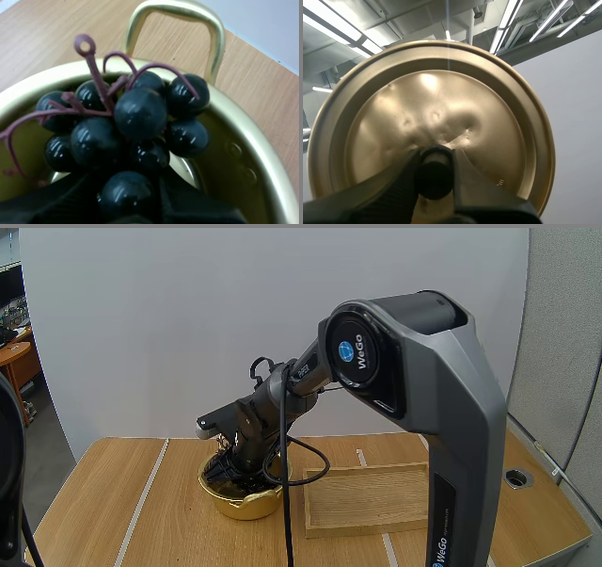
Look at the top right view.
Between the surface at [562, 30] and the surface at [440, 66], the object deeper in the scene is the surface at [562, 30].
From the viewpoint of this photo, the surface at [594, 140] is 505 millimetres away.
The distance from the camera to the surface at [585, 87] is 540 millimetres.
Comparing how far the surface at [562, 201] and the surface at [385, 37] are from the camera, the nearer is the surface at [562, 201].
From the surface at [562, 30] to the surface at [321, 70] it is 4769 millimetres.
The depth of the surface at [321, 70] is 3052 millimetres.
